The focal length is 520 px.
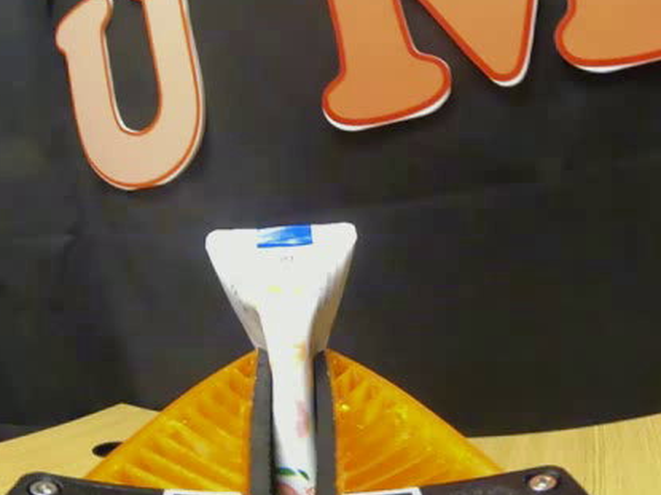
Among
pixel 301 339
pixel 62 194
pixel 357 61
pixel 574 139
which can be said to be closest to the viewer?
pixel 301 339

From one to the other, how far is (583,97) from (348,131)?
0.202 meters

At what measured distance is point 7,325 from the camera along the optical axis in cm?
70.9

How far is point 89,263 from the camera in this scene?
65.3 centimetres

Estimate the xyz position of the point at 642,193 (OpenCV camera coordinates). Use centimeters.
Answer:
(23.6, -3.1, 33.2)

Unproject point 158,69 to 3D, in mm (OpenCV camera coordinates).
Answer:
(-196, -224, 519)

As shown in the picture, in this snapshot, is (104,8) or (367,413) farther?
(104,8)

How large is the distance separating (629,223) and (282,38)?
355mm

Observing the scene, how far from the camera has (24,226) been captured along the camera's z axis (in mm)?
673

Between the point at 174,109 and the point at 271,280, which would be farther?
the point at 174,109

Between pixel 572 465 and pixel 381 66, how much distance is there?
42.9 cm

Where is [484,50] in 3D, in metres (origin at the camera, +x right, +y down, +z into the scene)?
(0.124, -0.166, 0.353)

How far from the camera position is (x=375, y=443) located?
0.104 meters

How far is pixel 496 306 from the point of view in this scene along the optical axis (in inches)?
16.29

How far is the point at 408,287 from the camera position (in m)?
0.446

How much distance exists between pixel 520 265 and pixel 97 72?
0.557 m

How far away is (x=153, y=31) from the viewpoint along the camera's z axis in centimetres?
50.9

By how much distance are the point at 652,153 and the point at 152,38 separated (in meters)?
0.529

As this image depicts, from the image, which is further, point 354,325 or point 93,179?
point 93,179

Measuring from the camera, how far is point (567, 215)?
1.197 feet

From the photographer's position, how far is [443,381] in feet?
1.493

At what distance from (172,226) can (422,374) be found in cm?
32.5

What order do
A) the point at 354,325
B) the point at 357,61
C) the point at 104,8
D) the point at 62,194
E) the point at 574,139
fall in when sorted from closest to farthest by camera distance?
the point at 574,139 < the point at 357,61 < the point at 354,325 < the point at 104,8 < the point at 62,194
